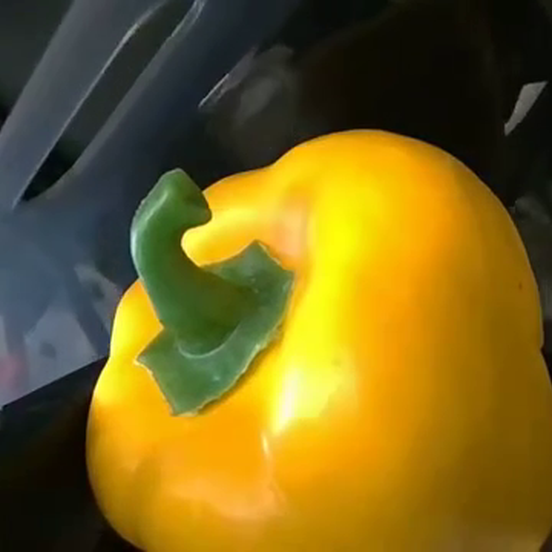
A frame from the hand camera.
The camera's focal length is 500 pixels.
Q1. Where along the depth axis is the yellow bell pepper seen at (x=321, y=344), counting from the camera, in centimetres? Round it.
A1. 6

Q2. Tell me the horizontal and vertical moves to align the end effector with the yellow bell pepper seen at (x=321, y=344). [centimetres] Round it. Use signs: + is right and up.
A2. -1, +3

